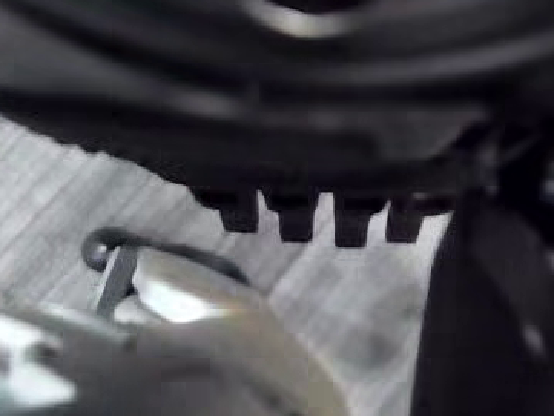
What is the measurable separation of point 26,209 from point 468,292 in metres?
0.662

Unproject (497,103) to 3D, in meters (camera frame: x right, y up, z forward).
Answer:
(0.023, 0.011, 0.046)

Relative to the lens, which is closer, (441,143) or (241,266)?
(441,143)

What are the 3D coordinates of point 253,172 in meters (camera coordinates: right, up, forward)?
(-0.003, 0.005, 0.070)

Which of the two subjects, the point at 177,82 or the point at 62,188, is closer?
the point at 177,82

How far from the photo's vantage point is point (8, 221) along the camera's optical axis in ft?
2.033

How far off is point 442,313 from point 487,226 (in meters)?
0.013

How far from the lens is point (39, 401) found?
0.230ft

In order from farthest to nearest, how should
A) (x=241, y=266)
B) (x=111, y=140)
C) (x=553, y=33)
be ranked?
1. (x=241, y=266)
2. (x=111, y=140)
3. (x=553, y=33)

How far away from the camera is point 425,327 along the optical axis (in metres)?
0.059

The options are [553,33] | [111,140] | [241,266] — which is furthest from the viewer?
[241,266]

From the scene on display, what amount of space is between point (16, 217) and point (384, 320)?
497 millimetres

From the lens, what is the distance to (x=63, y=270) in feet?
2.032

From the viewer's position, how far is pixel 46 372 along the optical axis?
0.258 ft

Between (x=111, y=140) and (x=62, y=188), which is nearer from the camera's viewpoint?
(x=111, y=140)

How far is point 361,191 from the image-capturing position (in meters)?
0.073

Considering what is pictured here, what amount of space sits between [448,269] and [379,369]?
615 mm

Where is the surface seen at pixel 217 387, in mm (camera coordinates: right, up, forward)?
(-14, -42, 105)

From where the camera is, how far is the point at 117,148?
66mm

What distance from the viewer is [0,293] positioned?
2.035 feet

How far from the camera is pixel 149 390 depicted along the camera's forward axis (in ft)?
0.281

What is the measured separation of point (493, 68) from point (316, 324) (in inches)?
22.49
